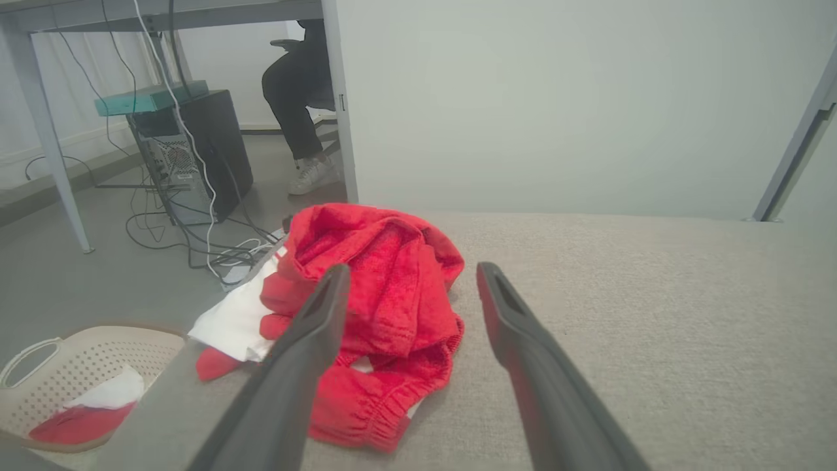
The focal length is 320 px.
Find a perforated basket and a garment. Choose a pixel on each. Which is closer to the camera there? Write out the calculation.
Perforated basket: at (72, 379), depth ≈ 59.5 cm
Garment: at (373, 295), depth ≈ 20.7 cm
Compare the depths: 20.7 < 59.5
Answer: garment
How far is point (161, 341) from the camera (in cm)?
62.7
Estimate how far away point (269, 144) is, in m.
2.489
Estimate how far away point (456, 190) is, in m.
0.800
